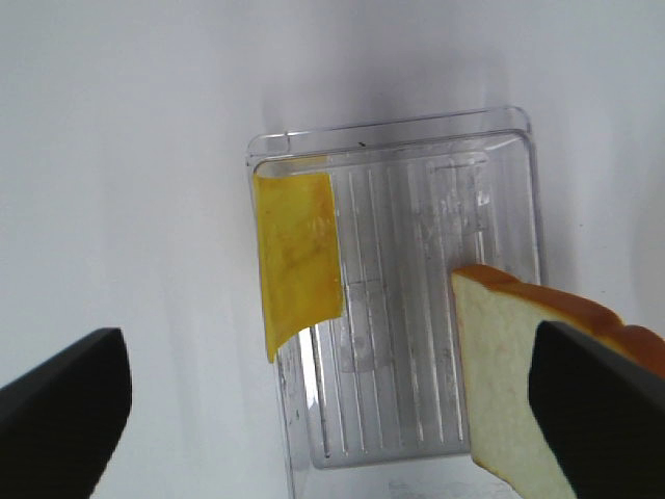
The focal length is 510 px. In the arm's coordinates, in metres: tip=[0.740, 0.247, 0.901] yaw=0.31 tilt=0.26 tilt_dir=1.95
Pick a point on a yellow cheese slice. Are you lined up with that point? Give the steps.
Yellow cheese slice: at (298, 254)
Spot straight below the gripper: (329, 253)
Error right in the image ≈ -0.016 m
Error up in the image ≈ 0.001 m
Image right, in the arm's axes = (cos(yaw), sin(yaw)) = (cos(0.31), sin(0.31)) = (0.952, 0.305)
Image up, in the arm's axes = (-sin(yaw), cos(yaw)) = (-0.305, 0.952)
Move = error right * image right + error up * image up = -0.016 * (0.952, 0.305) + 0.001 * (-0.305, 0.952) = (-0.016, -0.004) m
New position = tip + move = (0.740, 0.247) + (-0.016, -0.004) = (0.724, 0.243) m
Distance to move = sqrt((-0.016)^2 + (-0.004)^2) = 0.016 m
Lined up (within 0.02 m)? 0.016 < 0.02, so yes
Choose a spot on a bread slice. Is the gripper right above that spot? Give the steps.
Bread slice: at (502, 309)
Spot straight below the gripper: (329, 253)
Error right in the image ≈ 0.080 m
Error up in the image ≈ -0.017 m
Image right, in the arm's axes = (cos(yaw), sin(yaw)) = (cos(0.31), sin(0.31)) = (0.952, 0.305)
Image up, in the arm's axes = (-sin(yaw), cos(yaw)) = (-0.305, 0.952)
Move = error right * image right + error up * image up = 0.080 * (0.952, 0.305) + (-0.017) * (-0.305, 0.952) = (0.081, 0.008) m
New position = tip + move = (0.740, 0.247) + (0.081, 0.008) = (0.821, 0.255) m
Distance to move = sqrt(0.081^2 + 0.008^2) = 0.081 m
Lined up (within 0.02 m)? 0.081 >= 0.02, so no
